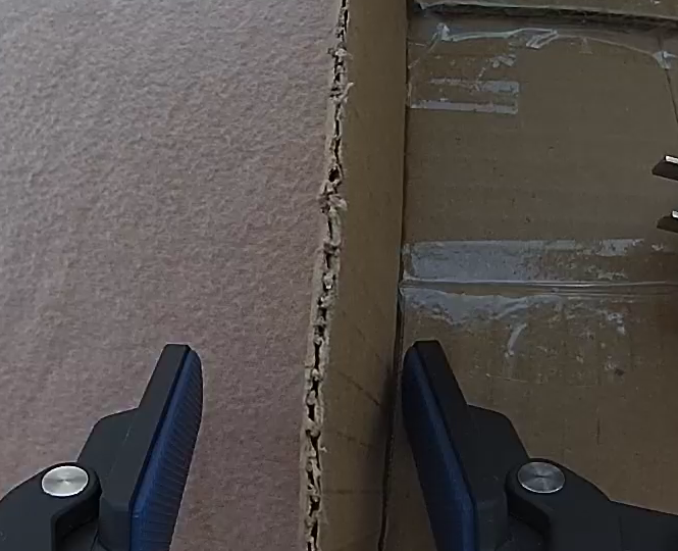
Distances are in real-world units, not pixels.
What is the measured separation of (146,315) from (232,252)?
0.084 feet

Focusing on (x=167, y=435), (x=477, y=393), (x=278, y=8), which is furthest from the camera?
(x=278, y=8)

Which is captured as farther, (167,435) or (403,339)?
(403,339)

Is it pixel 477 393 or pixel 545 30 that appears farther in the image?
pixel 545 30

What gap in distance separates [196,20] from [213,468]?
0.13 m

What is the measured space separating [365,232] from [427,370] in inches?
1.12

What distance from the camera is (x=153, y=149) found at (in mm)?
160

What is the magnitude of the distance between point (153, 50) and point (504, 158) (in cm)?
10.5

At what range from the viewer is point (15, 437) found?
0.14 m

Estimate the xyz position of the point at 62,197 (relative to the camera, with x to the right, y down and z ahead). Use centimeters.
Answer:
(-7.4, -2.0, 15.6)

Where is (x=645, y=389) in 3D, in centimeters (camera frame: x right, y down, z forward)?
(6.9, 2.7, 12.8)

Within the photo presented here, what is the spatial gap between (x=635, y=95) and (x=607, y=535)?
0.13m

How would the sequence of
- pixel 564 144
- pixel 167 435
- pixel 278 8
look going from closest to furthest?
pixel 167 435 → pixel 564 144 → pixel 278 8

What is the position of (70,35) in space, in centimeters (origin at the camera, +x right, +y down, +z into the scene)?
(-8.4, -7.4, 17.6)

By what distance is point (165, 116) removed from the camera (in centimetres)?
16.3

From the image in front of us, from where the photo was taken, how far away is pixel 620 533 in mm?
71

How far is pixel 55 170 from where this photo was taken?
0.522ft

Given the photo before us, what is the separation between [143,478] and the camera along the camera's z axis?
3.28 inches

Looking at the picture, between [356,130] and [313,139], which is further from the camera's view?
[313,139]

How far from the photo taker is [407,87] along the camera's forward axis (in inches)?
6.25

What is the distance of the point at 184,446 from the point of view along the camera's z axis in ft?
0.34

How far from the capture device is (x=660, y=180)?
0.15 meters

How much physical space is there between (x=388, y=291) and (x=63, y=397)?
80mm
